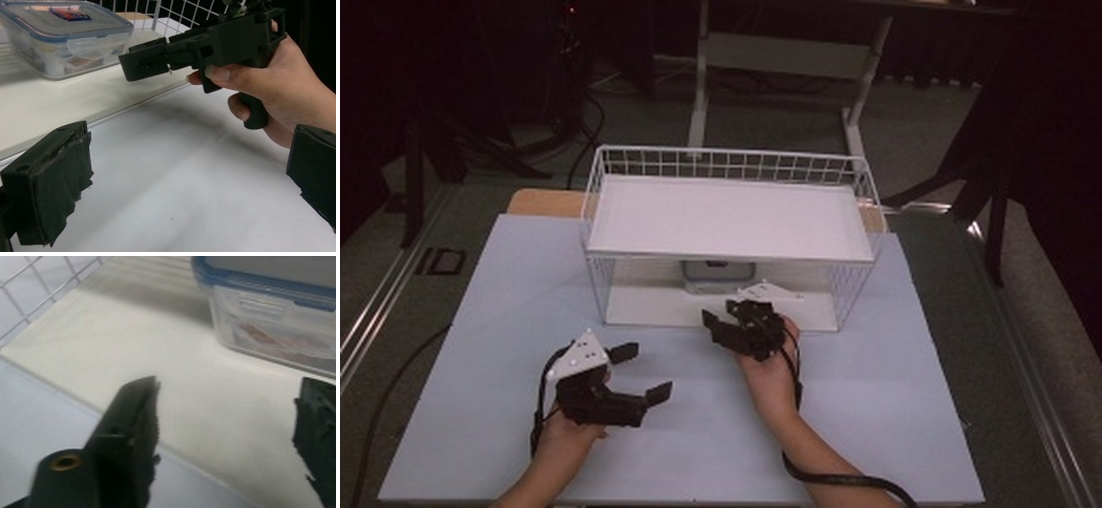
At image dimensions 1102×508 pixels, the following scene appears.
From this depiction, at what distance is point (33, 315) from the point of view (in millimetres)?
272

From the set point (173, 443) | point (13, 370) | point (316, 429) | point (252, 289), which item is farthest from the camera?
point (13, 370)

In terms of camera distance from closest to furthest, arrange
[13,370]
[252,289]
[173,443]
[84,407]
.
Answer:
1. [252,289]
2. [173,443]
3. [84,407]
4. [13,370]

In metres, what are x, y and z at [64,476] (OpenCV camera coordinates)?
(-0.019, 0.017, 0.062)

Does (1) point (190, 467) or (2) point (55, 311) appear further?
(2) point (55, 311)

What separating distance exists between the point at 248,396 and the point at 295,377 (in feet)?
0.081

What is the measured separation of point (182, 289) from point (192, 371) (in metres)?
0.074

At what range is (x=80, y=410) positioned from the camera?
19.8 centimetres

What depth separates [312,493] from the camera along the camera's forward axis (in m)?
0.123

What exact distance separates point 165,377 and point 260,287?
0.231ft

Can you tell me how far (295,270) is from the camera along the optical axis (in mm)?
128

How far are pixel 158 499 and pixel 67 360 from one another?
101 mm

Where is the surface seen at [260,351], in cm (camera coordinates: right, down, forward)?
(4.6, -1.5, 16.5)

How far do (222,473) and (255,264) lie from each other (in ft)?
0.285

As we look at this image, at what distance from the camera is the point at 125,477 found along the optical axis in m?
0.069

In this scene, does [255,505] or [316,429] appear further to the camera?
[255,505]

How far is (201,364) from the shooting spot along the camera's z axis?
17.9cm

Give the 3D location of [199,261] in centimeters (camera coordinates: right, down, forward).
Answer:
(1.4, -5.3, 14.9)

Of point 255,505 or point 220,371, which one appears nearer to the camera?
point 255,505

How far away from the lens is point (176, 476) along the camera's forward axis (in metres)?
0.157

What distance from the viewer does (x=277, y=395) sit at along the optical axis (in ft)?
0.509

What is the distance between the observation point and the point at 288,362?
0.160 meters

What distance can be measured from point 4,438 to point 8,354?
2.22 inches
